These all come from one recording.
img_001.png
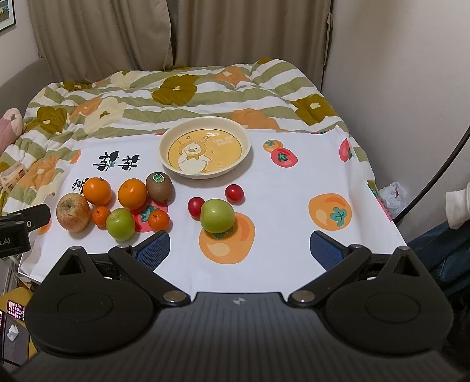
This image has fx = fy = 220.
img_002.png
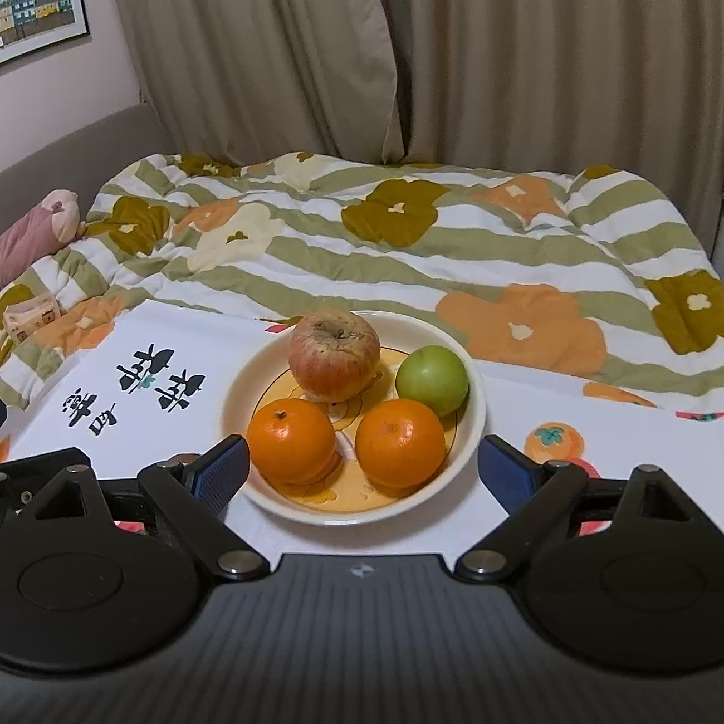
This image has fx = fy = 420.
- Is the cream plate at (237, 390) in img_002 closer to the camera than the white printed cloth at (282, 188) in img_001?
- yes
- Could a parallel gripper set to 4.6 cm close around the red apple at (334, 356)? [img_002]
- no
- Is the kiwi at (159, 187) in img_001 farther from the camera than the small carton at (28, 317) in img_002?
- no
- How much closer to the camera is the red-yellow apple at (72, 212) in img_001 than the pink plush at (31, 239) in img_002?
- 59 cm
